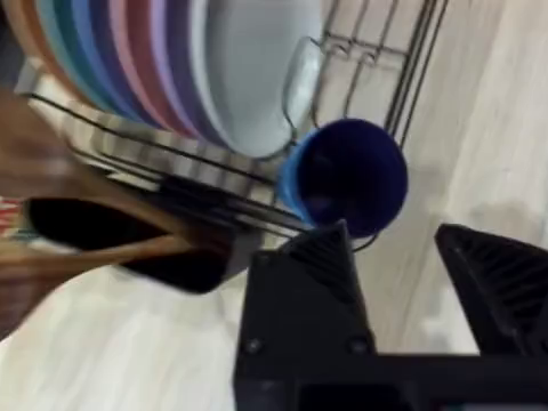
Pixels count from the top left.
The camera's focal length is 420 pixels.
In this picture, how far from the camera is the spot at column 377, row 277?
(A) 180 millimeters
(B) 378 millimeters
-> (B) 378 millimeters
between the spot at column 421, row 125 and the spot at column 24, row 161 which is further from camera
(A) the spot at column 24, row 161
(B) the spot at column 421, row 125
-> (B) the spot at column 421, row 125
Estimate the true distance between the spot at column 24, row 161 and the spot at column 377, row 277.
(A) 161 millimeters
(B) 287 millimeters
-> (B) 287 millimeters
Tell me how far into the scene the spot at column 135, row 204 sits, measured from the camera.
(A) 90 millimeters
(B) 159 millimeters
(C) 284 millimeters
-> (C) 284 millimeters
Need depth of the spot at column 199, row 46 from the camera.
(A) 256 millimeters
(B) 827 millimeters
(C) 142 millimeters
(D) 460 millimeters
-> (A) 256 millimeters
